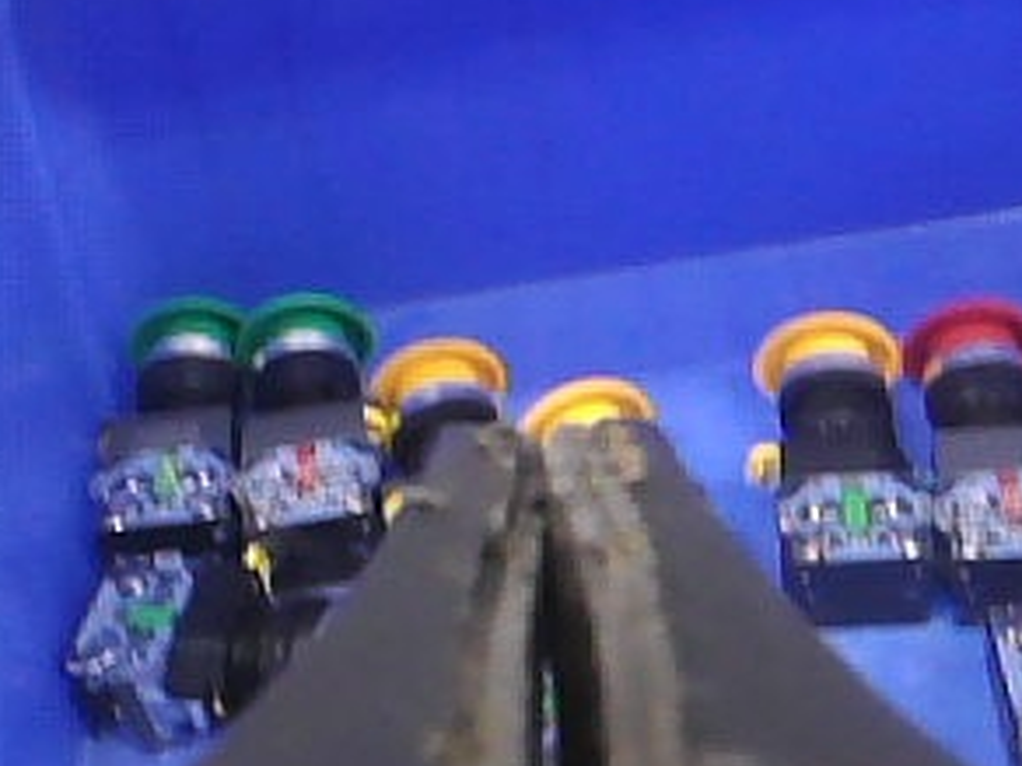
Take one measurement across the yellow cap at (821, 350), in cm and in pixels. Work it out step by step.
Physical span ≈ 3.6 cm
Endpoints: (758, 359), (894, 340)
Span in the image = √((894 − 758)² + (359 − 340)²) = 137 px
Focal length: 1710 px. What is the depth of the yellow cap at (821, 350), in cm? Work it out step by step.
Depth = focal length × physical span / span in the image = 1710 × 3.6 / 137 = 44.9 cm
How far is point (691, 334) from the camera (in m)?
0.50
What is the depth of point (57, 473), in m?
0.42
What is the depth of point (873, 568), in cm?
40.3
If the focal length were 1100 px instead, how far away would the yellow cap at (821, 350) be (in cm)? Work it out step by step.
Depth = focal length × physical span / span in the image = 1100 × 3.6 / 137 = 28.9 cm
